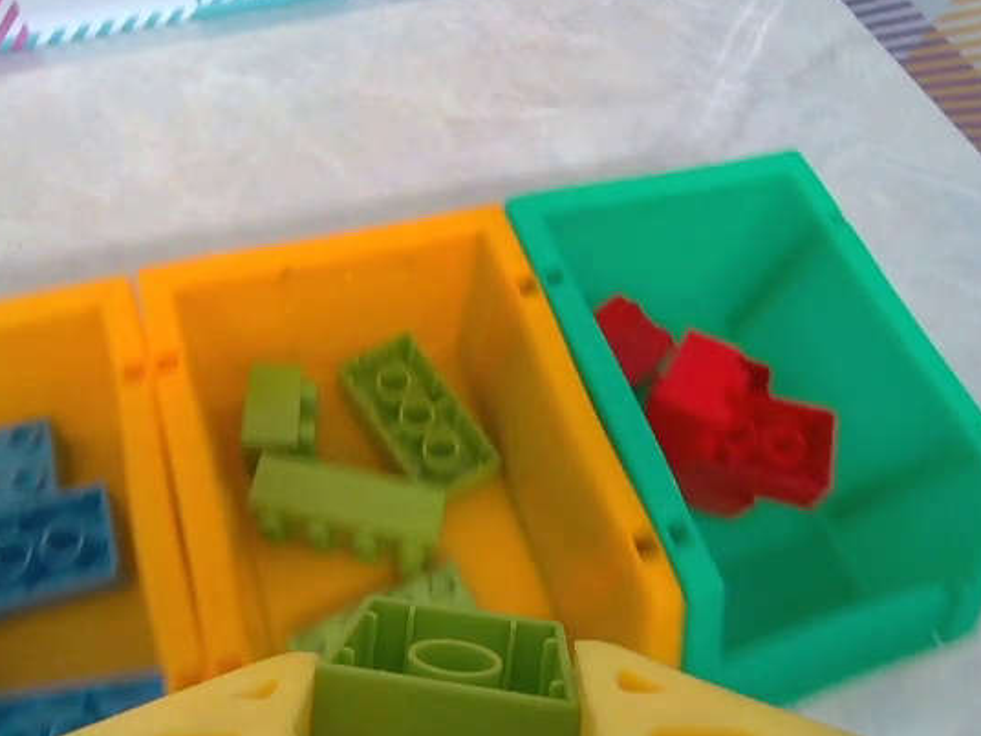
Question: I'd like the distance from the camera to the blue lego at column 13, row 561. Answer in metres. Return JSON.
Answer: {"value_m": 0.228}

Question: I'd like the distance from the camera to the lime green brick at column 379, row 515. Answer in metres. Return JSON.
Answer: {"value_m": 0.234}

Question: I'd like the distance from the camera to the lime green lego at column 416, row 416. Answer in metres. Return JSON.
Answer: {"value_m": 0.265}

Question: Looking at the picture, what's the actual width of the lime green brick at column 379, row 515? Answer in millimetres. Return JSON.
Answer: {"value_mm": 26}

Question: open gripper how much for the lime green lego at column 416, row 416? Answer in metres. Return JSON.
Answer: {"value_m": 0.033}

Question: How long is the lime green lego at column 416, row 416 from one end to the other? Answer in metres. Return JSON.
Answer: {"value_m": 0.064}

